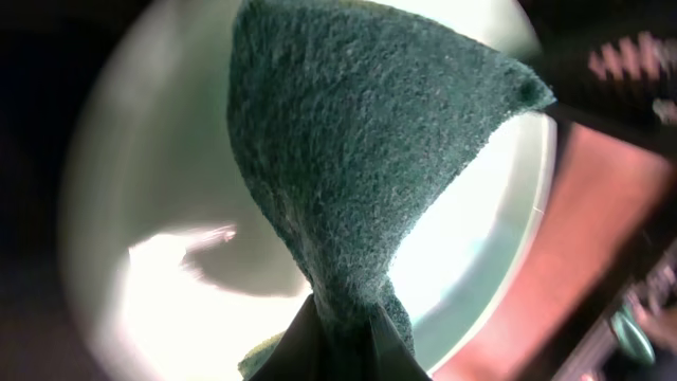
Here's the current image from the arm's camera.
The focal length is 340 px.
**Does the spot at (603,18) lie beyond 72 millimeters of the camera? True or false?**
true

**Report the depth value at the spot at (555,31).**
128 millimeters

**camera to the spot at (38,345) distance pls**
109 millimeters

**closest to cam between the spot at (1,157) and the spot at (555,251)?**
the spot at (1,157)

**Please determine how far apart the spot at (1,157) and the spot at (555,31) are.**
182 millimeters

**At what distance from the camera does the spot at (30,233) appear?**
98 millimeters

